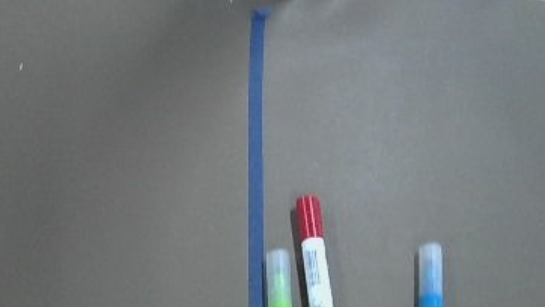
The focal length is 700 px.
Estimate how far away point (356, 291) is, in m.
0.461
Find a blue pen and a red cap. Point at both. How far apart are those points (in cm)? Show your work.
Blue pen: pixel (431, 253), depth: about 47.1 cm
Red cap: pixel (310, 208), depth: about 46.6 cm
Difference in the image plane: about 8.7 cm
Depth difference = 47.1 - 46.6 = 0.5 cm
Total distance = sqrt(difference in the image plane^2 + depth difference^2) = sqrt(8.7^2 + 0.5^2) = 8.7 cm
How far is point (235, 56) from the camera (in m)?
0.512
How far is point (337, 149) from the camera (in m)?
0.499
